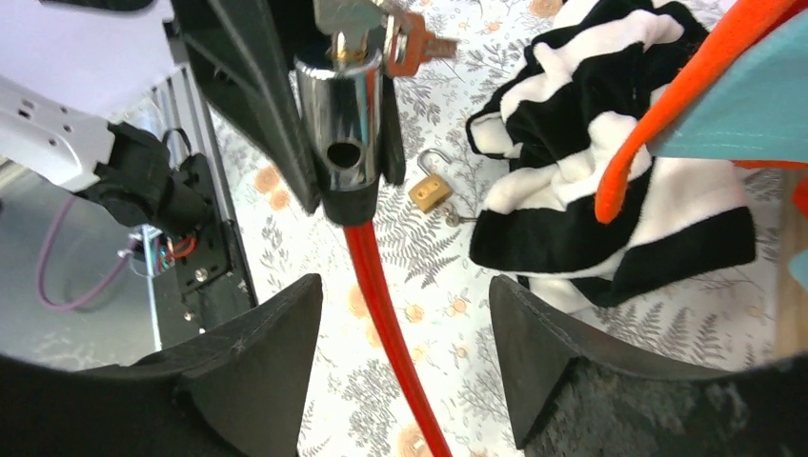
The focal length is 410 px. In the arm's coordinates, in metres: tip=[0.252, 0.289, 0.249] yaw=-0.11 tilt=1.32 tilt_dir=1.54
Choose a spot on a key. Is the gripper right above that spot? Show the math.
Key: pixel (414, 47)
Spot straight below the gripper: (492, 364)
Offset right in the picture ~ 0.022 m (as if seen from straight overhead; perspective puts the point's pixel left of the landing spot)
Offset up in the picture ~ 0.046 m
Picture right, in the arm's axes = (cos(yaw), sin(yaw)) = (cos(-0.11), sin(-0.11)) = (0.994, -0.110)
Picture up, in the arm's axes = (-sin(yaw), cos(yaw)) = (0.110, 0.994)
Move = offset right * picture right + offset up * picture up = 0.022 * (0.994, -0.110) + 0.046 * (0.110, 0.994) = (0.027, 0.043) m
New position = tip + move = (0.252, 0.289) + (0.027, 0.043) = (0.279, 0.332) m
Distance to move = sqrt(0.027**2 + 0.043**2) = 0.051 m
Lined up (within 0.02 m)? 0.051 >= 0.02, so no
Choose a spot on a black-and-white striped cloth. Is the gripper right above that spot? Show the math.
Black-and-white striped cloth: pixel (598, 67)
Spot straight below the gripper: (492, 364)
Offset right in the picture ~ 0.114 m
Offset up in the picture ~ 0.203 m
Picture right, in the arm's axes = (cos(yaw), sin(yaw)) = (cos(-0.11), sin(-0.11)) = (0.994, -0.110)
Picture up, in the arm's axes = (-sin(yaw), cos(yaw)) = (0.110, 0.994)
Move = offset right * picture right + offset up * picture up = 0.114 * (0.994, -0.110) + 0.203 * (0.110, 0.994) = (0.136, 0.189) m
New position = tip + move = (0.252, 0.289) + (0.136, 0.189) = (0.388, 0.478) m
Distance to move = sqrt(0.136**2 + 0.189**2) = 0.233 m
Lined up (within 0.02 m)? 0.233 >= 0.02, so no
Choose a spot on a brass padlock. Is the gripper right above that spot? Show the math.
Brass padlock: pixel (430, 192)
Spot straight below the gripper: (492, 364)
Offset right in the picture ~ -0.047 m
Offset up in the picture ~ 0.173 m
Picture right, in the arm's axes = (cos(yaw), sin(yaw)) = (cos(-0.11), sin(-0.11)) = (0.994, -0.110)
Picture up, in the arm's axes = (-sin(yaw), cos(yaw)) = (0.110, 0.994)
Move = offset right * picture right + offset up * picture up = -0.047 * (0.994, -0.110) + 0.173 * (0.110, 0.994) = (-0.028, 0.177) m
New position = tip + move = (0.252, 0.289) + (-0.028, 0.177) = (0.224, 0.466) m
Distance to move = sqrt((-0.028)**2 + 0.177**2) = 0.179 m
Lined up (within 0.02 m)? 0.179 >= 0.02, so no
